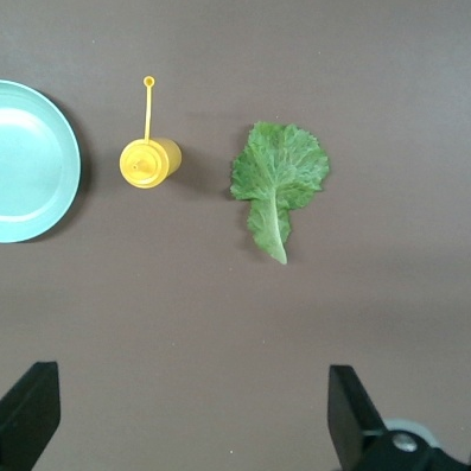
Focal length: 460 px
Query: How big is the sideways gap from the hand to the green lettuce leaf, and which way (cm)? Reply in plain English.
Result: The left/right displacement of the green lettuce leaf relative to the tool tip is 7.7 cm to the right.
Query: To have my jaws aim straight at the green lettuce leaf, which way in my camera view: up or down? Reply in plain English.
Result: In the camera picture, the jaws need to travel toward the green lettuce leaf by going up.
